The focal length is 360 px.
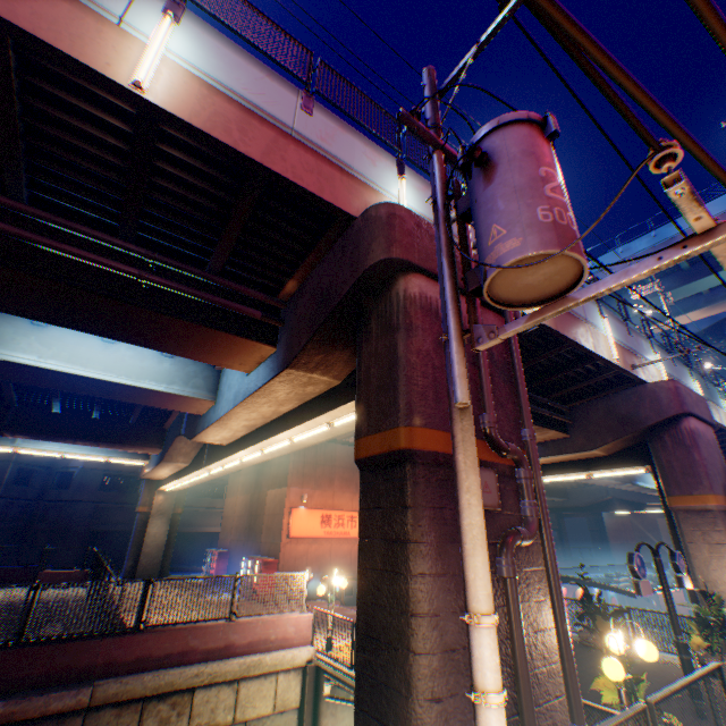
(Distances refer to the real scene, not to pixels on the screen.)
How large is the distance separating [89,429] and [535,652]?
2266cm

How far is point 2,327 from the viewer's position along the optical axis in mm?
10367

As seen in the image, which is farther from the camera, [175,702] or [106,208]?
[175,702]

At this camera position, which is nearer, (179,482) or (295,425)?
(295,425)

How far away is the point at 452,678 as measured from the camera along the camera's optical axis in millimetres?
4266

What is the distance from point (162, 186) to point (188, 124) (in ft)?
5.45

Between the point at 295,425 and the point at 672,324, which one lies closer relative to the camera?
the point at 295,425

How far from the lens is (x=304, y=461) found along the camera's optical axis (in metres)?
22.7

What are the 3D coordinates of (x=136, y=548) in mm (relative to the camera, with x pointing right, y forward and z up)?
(-16989, 27250, -13923)

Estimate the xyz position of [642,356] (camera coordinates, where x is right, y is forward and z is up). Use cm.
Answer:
(1178, 1530, 26)

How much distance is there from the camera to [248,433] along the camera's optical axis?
13.7 meters

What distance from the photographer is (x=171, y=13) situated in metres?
6.03

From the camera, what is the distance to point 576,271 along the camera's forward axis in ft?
9.63

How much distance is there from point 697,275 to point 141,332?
3995 centimetres

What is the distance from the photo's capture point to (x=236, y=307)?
8.45m

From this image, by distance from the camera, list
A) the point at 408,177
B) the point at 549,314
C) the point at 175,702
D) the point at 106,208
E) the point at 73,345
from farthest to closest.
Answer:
the point at 73,345 > the point at 175,702 > the point at 408,177 > the point at 106,208 > the point at 549,314

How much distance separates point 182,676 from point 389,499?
9.27m

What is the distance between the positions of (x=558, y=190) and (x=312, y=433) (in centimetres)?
896

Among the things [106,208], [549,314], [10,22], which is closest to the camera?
[549,314]

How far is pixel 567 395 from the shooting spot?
16.6 meters

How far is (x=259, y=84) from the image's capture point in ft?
22.2

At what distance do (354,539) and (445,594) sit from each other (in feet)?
65.9

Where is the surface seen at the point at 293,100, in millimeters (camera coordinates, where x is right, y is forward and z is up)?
(-1383, 7195, 5205)
